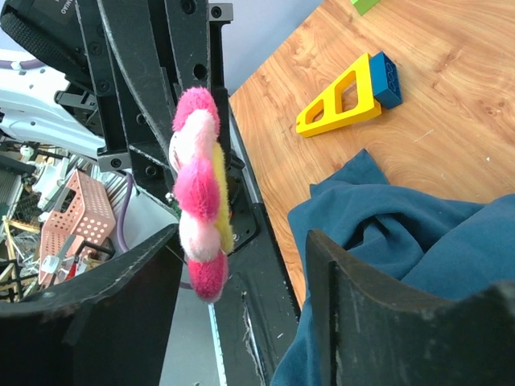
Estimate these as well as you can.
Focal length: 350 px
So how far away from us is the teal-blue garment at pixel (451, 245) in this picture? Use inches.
7.7
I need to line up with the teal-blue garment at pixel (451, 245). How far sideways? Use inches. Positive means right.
4.6
